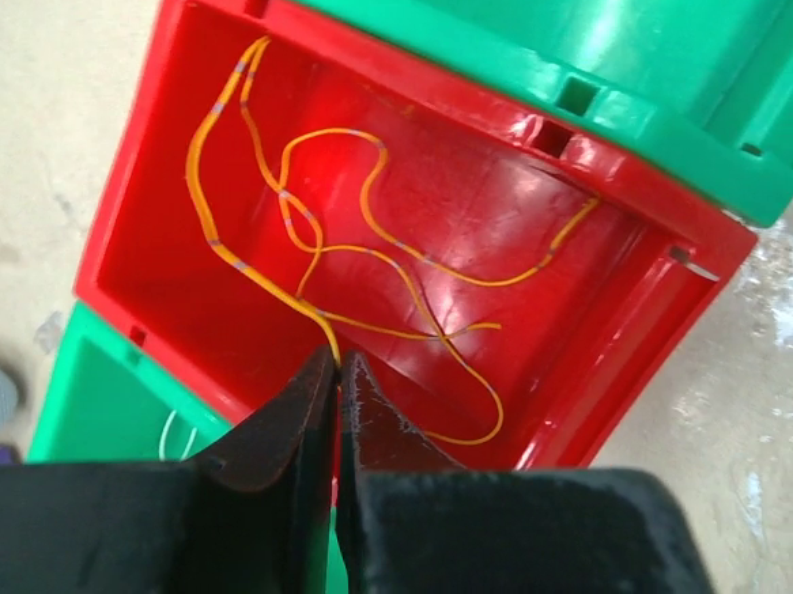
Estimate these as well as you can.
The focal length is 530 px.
Operator: Forward distance along the approach axis, fingertips to the red plastic bin at (x=487, y=176)? No need to be exact. Write numbers in words.
Robot: Eight centimetres.
Operator: The green plastic bin at (x=109, y=403): left or right of the hand?
Robot: Left.
Operator: Along the viewing direction, how far away is the green plastic bin at (x=109, y=403)? No need to be exact. Write numbers in words.
Robot: Twenty-two centimetres.
Operator: Do you know how far the fingertips are from the adjoining green bin at (x=656, y=44)? No need to be exact. Write numbers in words.
Robot: Fourteen centimetres.
Operator: How far do the fingertips need to slide left or right to match up with the red plastic bin at (x=487, y=176)? No need to be exact. Write numbers in words.
Robot: Five centimetres right.
